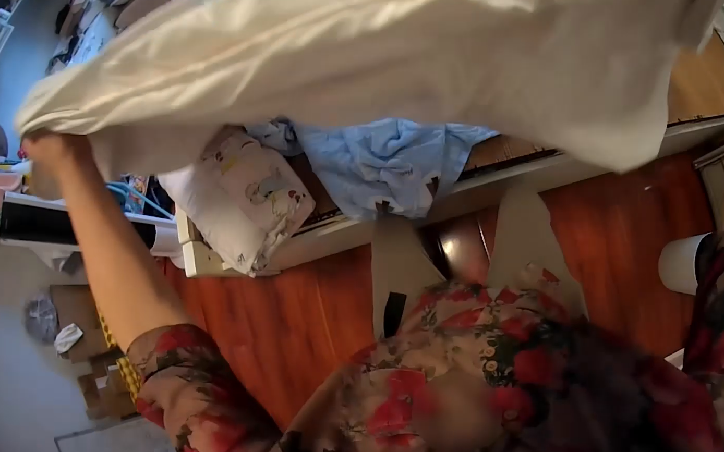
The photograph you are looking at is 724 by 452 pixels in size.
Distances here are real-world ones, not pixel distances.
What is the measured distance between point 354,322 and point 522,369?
103.8 centimetres

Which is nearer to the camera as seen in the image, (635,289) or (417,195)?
(417,195)

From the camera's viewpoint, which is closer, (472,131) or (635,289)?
(472,131)

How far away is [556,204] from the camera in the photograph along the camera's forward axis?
97.6 cm

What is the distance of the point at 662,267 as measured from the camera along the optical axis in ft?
2.478

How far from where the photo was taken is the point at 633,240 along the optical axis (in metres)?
0.811

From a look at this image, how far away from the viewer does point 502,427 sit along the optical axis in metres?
0.205

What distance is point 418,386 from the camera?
286 mm

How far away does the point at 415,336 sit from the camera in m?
0.356

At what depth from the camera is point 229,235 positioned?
2.159 ft

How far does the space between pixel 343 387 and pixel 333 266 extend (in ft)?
3.296

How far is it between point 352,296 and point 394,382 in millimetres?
1021

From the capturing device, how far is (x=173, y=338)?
9.54 inches

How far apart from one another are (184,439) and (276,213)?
0.513m

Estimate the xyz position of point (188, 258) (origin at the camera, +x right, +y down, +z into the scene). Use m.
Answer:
(-0.513, 0.085, 0.838)

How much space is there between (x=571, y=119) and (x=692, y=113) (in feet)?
1.883

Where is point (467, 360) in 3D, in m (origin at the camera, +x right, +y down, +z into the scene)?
(0.107, 0.140, 0.298)

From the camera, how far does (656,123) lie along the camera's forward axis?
395 mm

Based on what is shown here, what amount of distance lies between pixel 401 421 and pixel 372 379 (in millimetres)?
64

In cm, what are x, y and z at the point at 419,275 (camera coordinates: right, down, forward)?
(10.9, 9.3, 59.6)
